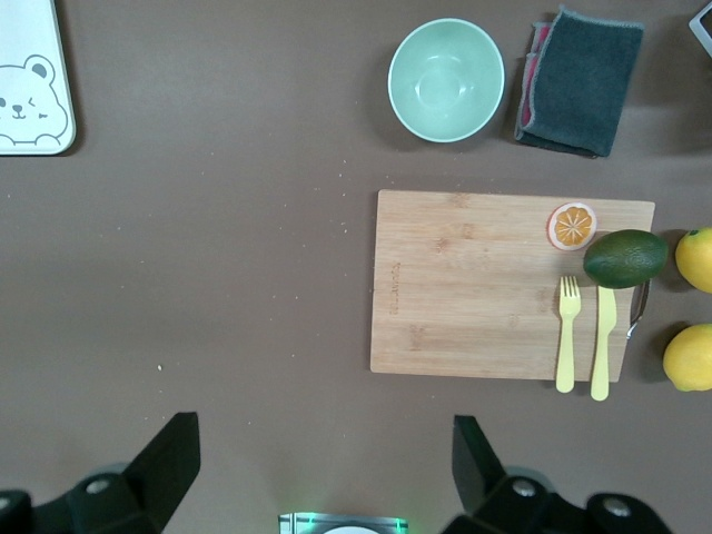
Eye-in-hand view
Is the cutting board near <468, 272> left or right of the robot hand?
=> right
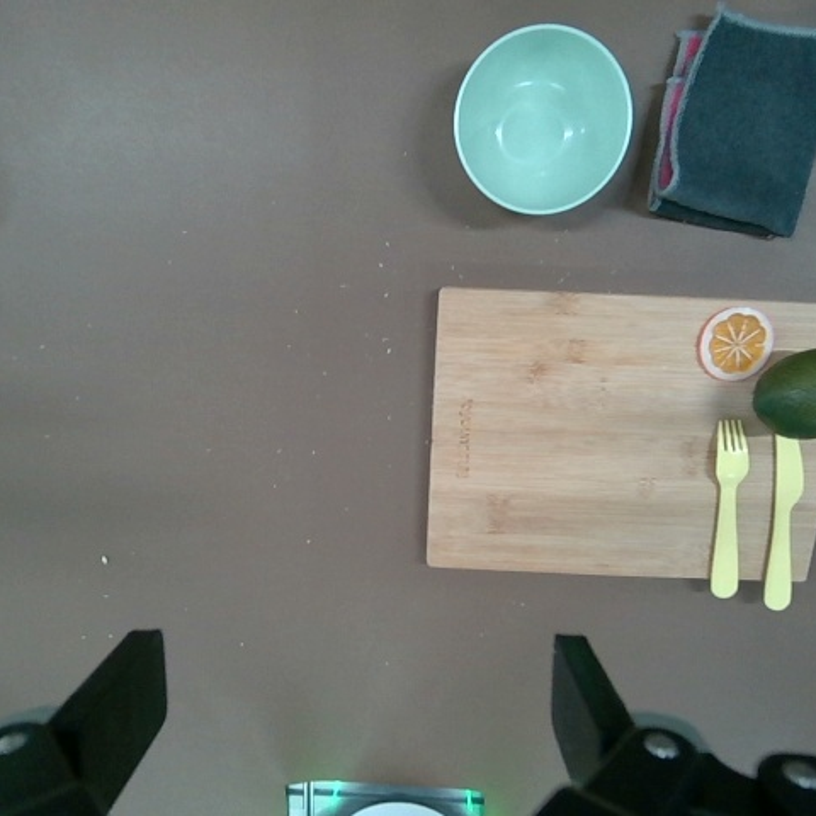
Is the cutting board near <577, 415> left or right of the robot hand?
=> right
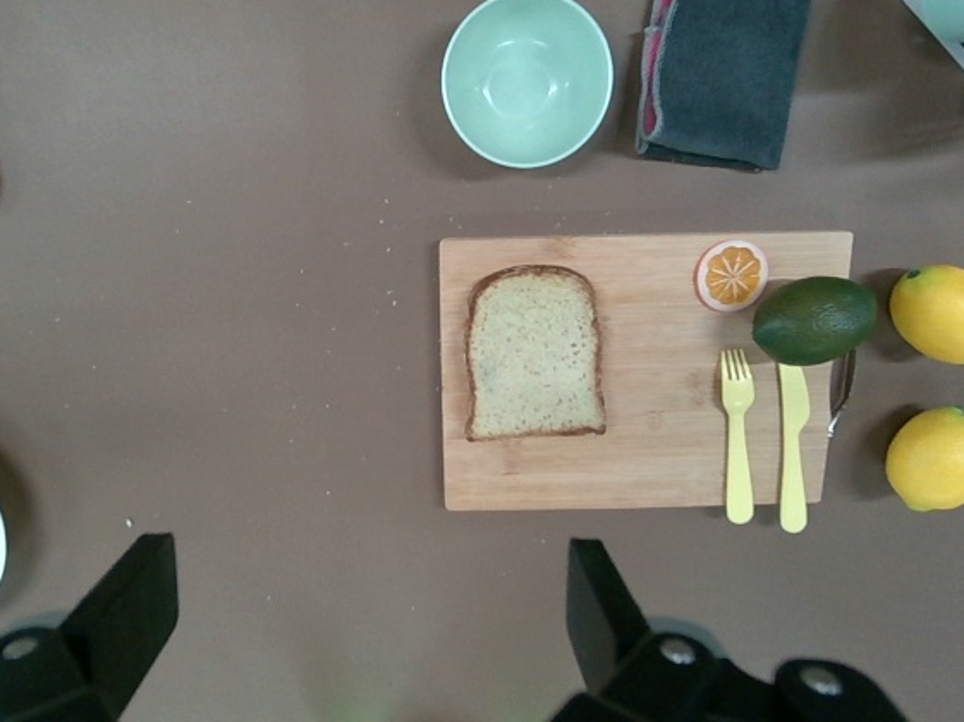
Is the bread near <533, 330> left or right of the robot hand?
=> right
